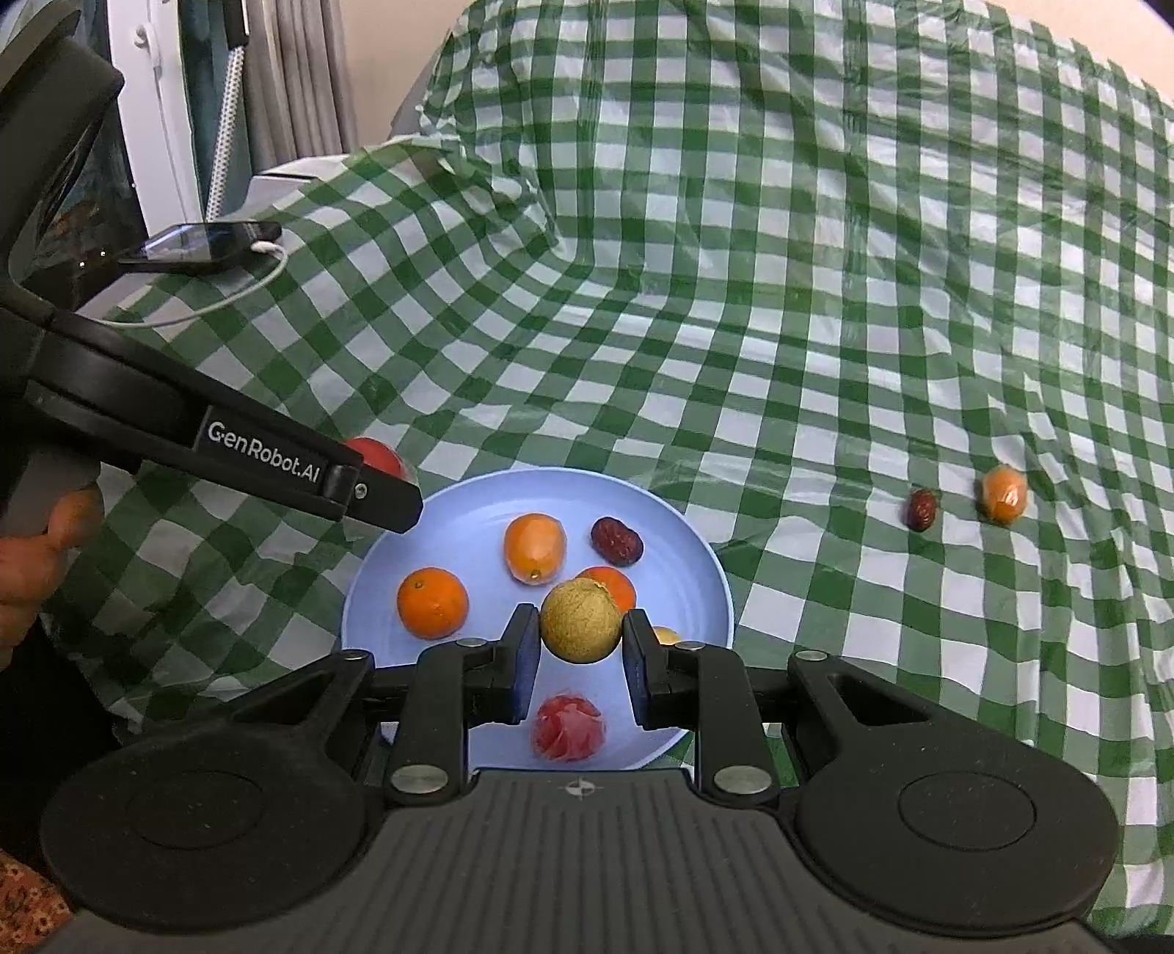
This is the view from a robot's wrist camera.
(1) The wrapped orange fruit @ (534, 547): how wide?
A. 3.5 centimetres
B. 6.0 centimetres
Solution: A
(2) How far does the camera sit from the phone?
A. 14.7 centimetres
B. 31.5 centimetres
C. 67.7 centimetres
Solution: B
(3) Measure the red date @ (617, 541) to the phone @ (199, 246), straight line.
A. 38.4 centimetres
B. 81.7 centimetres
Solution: A
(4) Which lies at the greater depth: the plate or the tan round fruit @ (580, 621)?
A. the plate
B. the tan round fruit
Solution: A
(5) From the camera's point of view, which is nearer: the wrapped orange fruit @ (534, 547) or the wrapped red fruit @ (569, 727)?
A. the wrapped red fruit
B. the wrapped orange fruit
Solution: A
